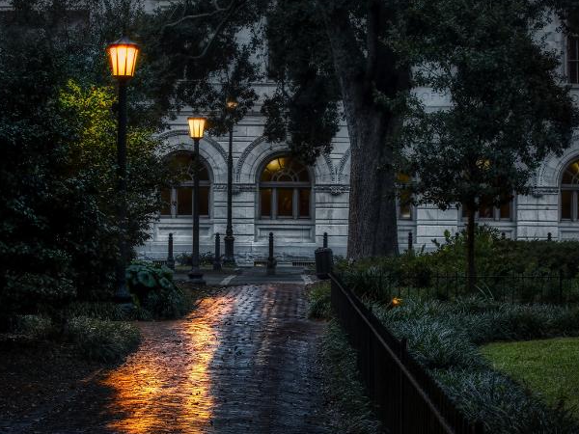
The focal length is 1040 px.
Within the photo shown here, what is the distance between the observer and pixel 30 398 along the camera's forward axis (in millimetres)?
9746

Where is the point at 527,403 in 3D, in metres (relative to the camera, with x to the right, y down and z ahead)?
(1.75, 1.38, 7.71)

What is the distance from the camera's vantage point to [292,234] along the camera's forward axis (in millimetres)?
38066

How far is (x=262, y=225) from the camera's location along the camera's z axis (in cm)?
3787

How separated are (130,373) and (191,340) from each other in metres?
2.86

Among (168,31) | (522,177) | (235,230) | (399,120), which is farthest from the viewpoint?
(235,230)

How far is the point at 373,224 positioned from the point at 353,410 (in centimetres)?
1542

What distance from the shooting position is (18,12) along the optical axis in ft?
111

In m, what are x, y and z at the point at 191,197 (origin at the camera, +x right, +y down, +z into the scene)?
(-3.59, -0.73, 38.24)

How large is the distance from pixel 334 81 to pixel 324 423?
64.0 ft

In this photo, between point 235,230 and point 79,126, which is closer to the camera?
point 79,126

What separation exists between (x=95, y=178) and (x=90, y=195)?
0.88ft

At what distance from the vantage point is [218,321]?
663 inches

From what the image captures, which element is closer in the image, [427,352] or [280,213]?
[427,352]

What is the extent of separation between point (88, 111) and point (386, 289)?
265 inches

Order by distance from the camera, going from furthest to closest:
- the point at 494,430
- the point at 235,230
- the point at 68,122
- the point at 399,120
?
the point at 235,230 > the point at 399,120 > the point at 68,122 > the point at 494,430

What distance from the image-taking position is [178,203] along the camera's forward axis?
1483 inches

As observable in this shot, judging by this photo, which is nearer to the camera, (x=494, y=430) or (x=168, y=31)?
(x=494, y=430)

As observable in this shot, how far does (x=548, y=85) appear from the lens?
23319 mm

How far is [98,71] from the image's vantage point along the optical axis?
23284 millimetres

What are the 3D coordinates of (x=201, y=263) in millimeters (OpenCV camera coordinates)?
(-3021, 1601, 35678)

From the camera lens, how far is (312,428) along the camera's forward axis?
869 cm

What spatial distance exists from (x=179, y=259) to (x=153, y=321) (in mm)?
19221
